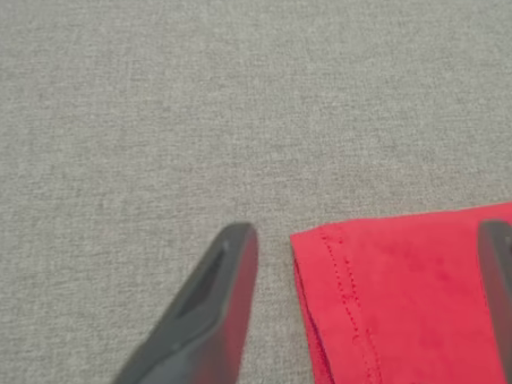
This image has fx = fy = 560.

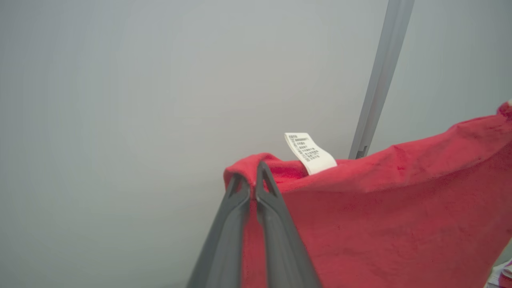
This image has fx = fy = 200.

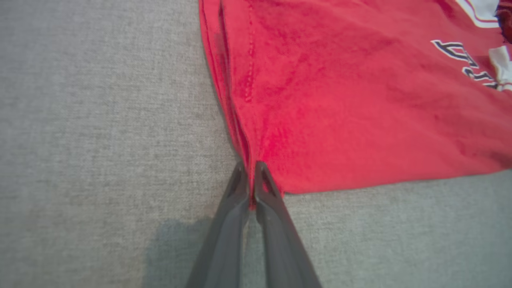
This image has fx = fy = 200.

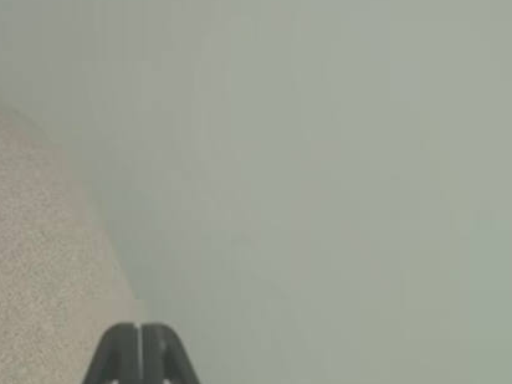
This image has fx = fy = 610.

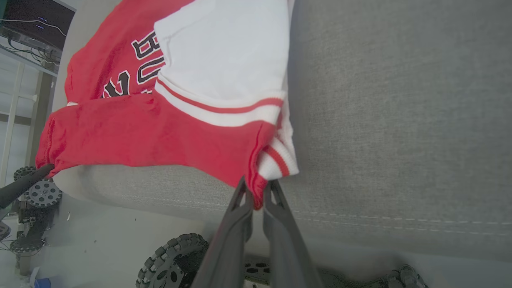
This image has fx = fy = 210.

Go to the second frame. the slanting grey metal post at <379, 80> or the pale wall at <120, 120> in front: the pale wall
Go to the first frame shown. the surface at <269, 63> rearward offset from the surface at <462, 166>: 45 mm
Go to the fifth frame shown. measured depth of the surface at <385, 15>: 99 mm
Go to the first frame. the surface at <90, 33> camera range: 292 mm
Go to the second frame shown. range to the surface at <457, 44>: 448 mm
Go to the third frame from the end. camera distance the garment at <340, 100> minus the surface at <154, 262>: 49 mm
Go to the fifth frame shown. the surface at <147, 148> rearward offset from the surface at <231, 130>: 74 mm
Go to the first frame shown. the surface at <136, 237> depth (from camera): 220 mm
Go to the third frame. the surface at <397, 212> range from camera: 112 mm
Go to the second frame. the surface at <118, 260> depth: 439 mm
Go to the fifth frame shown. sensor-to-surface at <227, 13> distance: 143 mm
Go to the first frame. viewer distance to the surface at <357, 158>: 229 mm
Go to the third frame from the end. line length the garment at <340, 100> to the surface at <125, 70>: 124 mm
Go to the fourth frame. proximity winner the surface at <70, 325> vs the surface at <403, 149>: the surface at <70, 325>
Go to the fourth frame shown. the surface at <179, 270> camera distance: 783 mm
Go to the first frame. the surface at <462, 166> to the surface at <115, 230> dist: 136 mm
